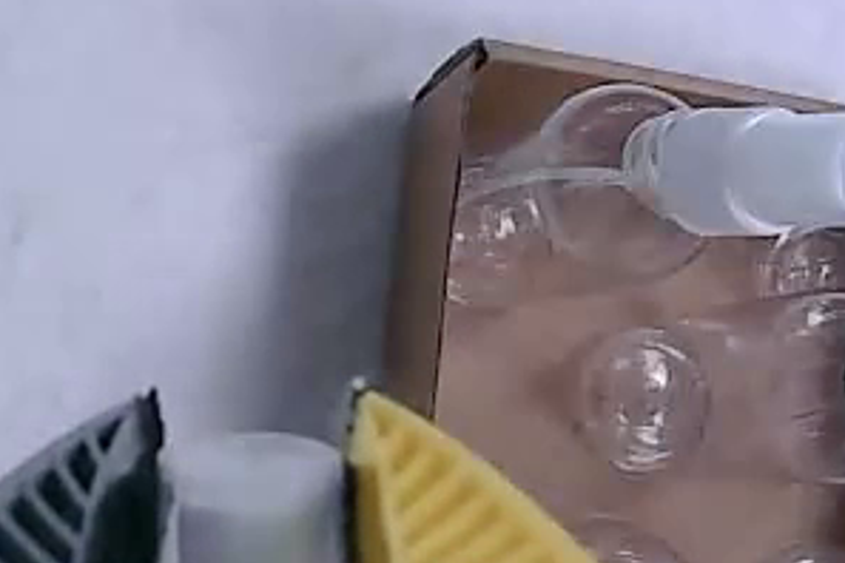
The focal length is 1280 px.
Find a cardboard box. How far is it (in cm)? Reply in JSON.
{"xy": [482, 373], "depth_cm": 33.5}
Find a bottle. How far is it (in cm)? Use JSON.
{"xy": [812, 388], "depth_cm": 35.3}
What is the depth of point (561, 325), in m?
0.341
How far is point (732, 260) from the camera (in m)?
0.356
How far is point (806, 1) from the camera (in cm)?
38.5
